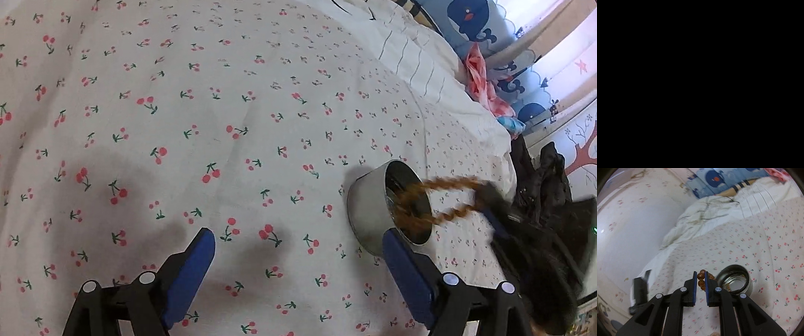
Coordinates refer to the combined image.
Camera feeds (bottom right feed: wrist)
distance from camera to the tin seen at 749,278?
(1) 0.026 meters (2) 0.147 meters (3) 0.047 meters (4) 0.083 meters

(2) 0.147 meters

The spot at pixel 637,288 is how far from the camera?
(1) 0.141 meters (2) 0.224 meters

(1) 0.141 meters

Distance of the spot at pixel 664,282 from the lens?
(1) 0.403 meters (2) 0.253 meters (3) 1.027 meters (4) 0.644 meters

(1) 0.403 meters

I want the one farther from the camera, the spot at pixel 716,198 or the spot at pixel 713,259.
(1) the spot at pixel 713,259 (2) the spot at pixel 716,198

(2) the spot at pixel 716,198

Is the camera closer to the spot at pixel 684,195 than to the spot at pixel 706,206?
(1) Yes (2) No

(2) No

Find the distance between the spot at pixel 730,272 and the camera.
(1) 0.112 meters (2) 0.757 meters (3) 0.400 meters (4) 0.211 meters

(4) 0.211 meters

